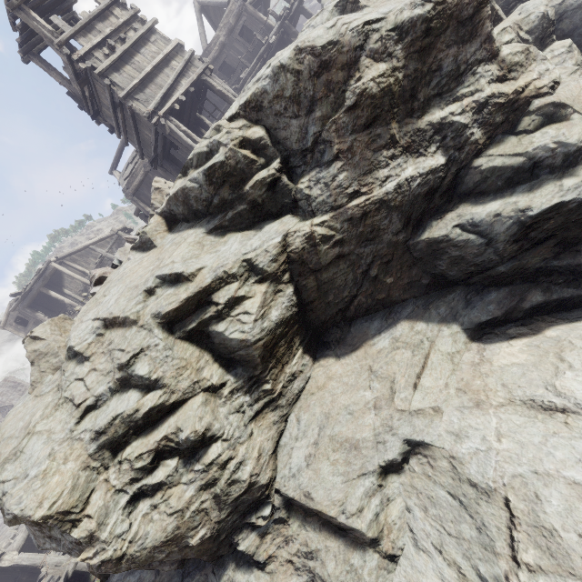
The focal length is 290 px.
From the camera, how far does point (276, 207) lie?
5.06 meters

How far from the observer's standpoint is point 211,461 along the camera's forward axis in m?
4.14

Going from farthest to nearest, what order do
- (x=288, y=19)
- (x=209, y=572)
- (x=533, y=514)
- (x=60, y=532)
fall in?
(x=288, y=19) → (x=209, y=572) → (x=60, y=532) → (x=533, y=514)

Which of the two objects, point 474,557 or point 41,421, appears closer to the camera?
point 474,557

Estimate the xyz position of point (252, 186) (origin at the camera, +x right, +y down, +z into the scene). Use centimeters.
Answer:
(-64, -171, 479)

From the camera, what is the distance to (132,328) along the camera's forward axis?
14.7 ft

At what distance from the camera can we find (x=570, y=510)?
2668 millimetres

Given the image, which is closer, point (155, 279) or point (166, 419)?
point (166, 419)

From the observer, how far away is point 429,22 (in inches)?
149

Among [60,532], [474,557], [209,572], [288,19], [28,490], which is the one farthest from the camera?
[288,19]

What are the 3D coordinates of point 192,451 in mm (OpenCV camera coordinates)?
(-1448, 2355, 4270)

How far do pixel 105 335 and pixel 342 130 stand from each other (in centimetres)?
490

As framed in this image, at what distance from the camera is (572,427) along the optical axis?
10.0 feet

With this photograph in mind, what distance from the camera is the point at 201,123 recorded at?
1520 centimetres

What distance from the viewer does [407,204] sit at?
14.4ft

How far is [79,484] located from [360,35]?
7.20 meters

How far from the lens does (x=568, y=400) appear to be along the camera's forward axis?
125 inches

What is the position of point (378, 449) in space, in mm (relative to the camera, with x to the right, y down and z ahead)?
(1239, 2241, 4109)

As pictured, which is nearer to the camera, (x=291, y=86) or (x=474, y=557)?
(x=474, y=557)

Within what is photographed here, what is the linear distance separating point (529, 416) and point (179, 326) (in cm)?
479

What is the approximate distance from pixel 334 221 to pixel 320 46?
2.45m

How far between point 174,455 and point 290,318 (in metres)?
2.65

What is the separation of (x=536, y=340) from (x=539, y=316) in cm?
61
